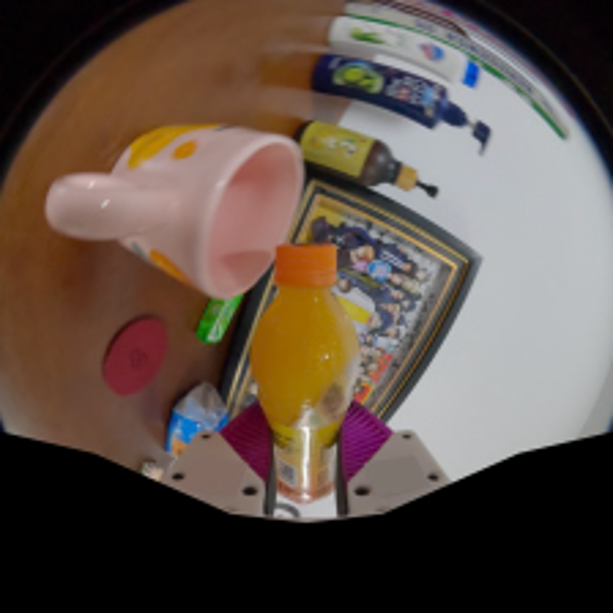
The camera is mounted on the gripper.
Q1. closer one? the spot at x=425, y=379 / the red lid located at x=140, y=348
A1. the red lid located at x=140, y=348

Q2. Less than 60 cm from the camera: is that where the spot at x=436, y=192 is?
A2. yep

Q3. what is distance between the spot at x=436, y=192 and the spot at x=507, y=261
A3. approximately 30 cm

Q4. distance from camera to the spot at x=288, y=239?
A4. approximately 37 cm

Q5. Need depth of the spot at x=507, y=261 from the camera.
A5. approximately 38 cm

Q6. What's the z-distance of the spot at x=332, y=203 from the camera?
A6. approximately 36 cm

